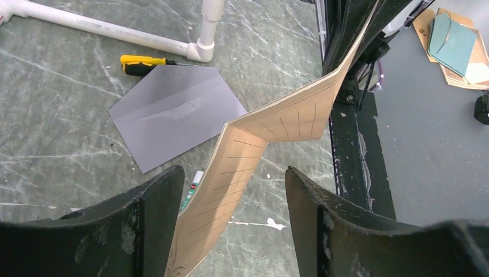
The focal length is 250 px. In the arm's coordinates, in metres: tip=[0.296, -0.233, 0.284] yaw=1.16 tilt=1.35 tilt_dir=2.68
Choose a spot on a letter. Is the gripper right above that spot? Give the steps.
Letter: pixel (277, 119)
Where the gripper would land: (231, 174)
Gap right in the picture ≈ 0.023 m
Gap up in the picture ≈ 0.027 m
Picture right, in the arm's axes = (cos(yaw), sin(yaw)) = (cos(1.16), sin(1.16)) = (0.399, 0.917)
Picture up, in the arm's axes = (-sin(yaw), cos(yaw)) = (-0.917, 0.399)
Move = gap right × picture right + gap up × picture up = 0.023 × (0.399, 0.917) + 0.027 × (-0.917, 0.399) = (-0.016, 0.032) m
New position = tip + move = (0.296, -0.233) + (-0.016, 0.032) = (0.280, -0.201) m
Length of the move = √((-0.016)² + 0.032²) = 0.036 m
Lined up (within 0.02 m)? 0.036 ≥ 0.02, so no
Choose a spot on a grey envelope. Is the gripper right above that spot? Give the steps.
Grey envelope: pixel (173, 115)
Where the gripper would land: (231, 174)
Gap right in the picture ≈ -0.073 m
Gap up in the picture ≈ 0.187 m
Picture right, in the arm's axes = (cos(yaw), sin(yaw)) = (cos(1.16), sin(1.16)) = (0.399, 0.917)
Picture up, in the arm's axes = (-sin(yaw), cos(yaw)) = (-0.917, 0.399)
Move = gap right × picture right + gap up × picture up = -0.073 × (0.399, 0.917) + 0.187 × (-0.917, 0.399) = (-0.201, 0.008) m
New position = tip + move = (0.296, -0.233) + (-0.201, 0.008) = (0.095, -0.225) m
Length of the move = √((-0.201)² + 0.008²) = 0.201 m
Lined up (within 0.02 m)? 0.201 ≥ 0.02, so no
